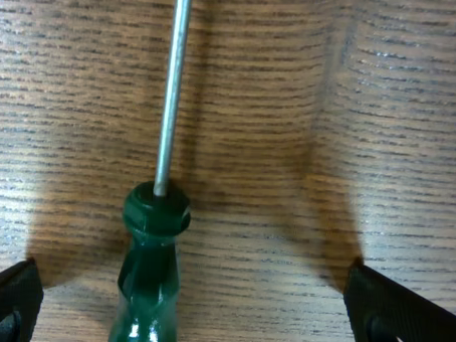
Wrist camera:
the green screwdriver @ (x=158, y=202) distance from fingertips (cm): 3
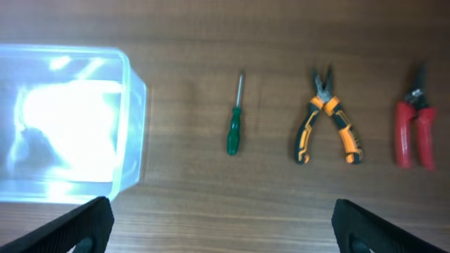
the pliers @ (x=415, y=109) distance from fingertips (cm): 39
